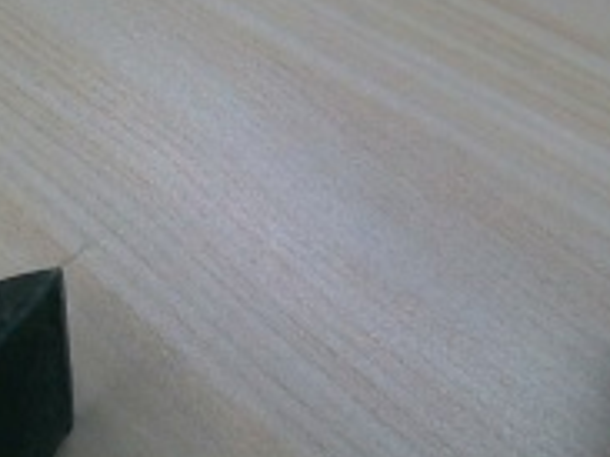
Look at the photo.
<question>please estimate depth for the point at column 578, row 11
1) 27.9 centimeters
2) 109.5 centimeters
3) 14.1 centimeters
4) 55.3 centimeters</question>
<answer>3</answer>
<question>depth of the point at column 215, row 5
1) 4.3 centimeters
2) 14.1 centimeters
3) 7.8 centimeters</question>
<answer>2</answer>
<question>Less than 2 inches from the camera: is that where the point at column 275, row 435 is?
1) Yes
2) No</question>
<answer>2</answer>
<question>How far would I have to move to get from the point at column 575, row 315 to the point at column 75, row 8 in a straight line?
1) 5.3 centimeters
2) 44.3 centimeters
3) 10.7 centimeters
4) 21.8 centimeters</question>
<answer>3</answer>
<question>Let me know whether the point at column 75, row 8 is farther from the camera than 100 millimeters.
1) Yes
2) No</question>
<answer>1</answer>
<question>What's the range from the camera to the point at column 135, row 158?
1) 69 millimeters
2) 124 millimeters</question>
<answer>2</answer>
